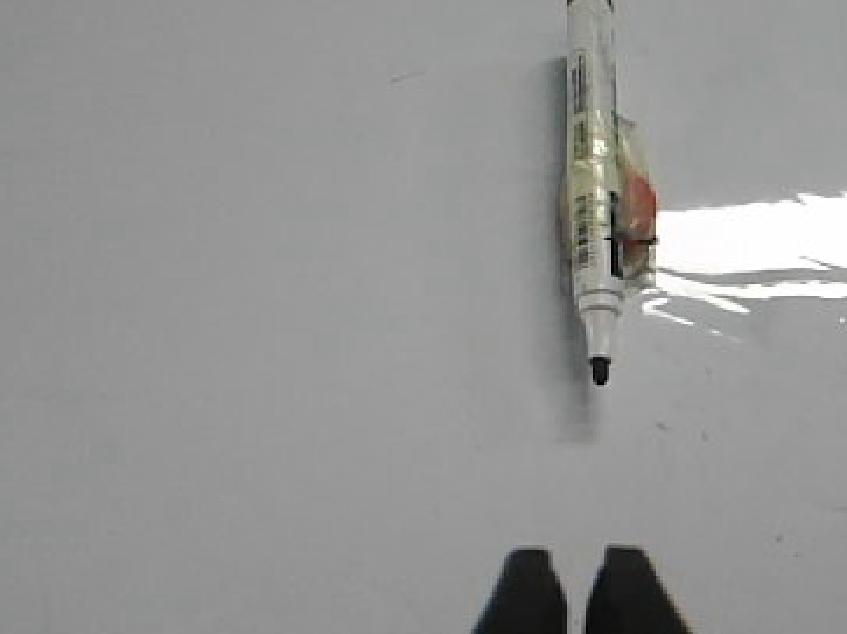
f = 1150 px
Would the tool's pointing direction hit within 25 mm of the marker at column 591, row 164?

Yep

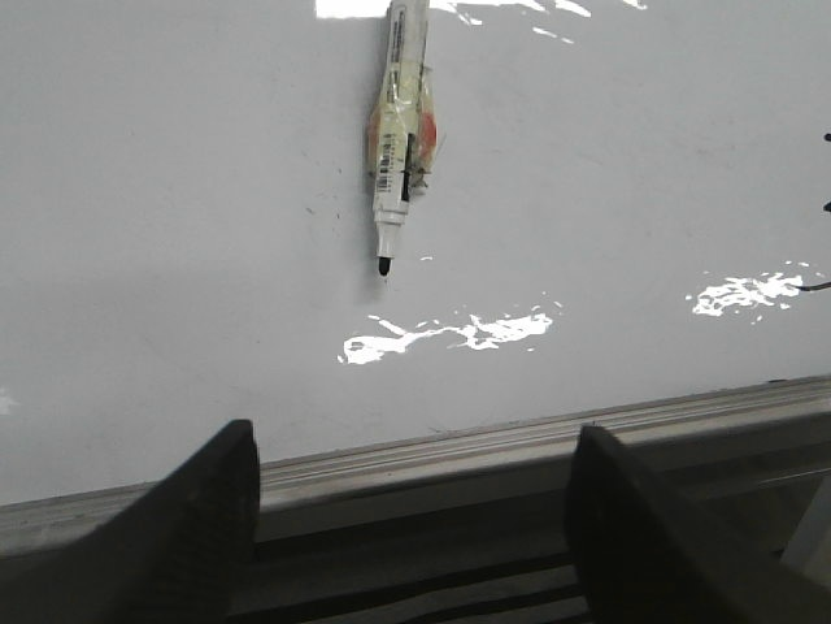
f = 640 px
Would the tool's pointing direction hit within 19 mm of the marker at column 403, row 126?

Nope

